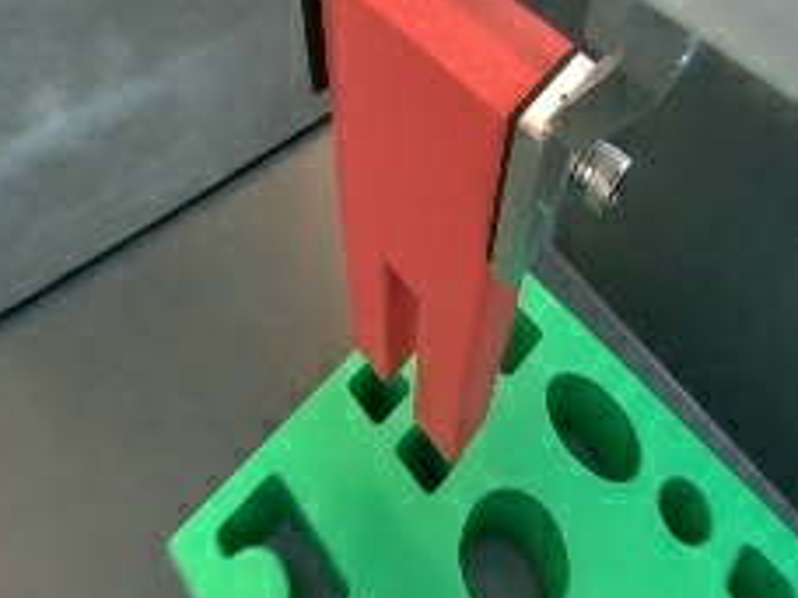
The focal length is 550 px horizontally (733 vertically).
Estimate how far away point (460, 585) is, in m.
0.26
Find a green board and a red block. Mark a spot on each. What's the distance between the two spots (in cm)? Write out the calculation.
Green board: pixel (649, 564), depth ≈ 26.1 cm
Red block: pixel (432, 68), depth ≈ 12.1 cm
Difference in the image plane ≈ 18.4 cm
Depth difference = 26.1 − 12.1 = 14.0 cm
Straight-line distance = √(difference in the image plane² + depth difference²) = √(18.4² + 14.0²) = 23.1 cm
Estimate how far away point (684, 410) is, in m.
0.35
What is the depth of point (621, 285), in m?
0.38
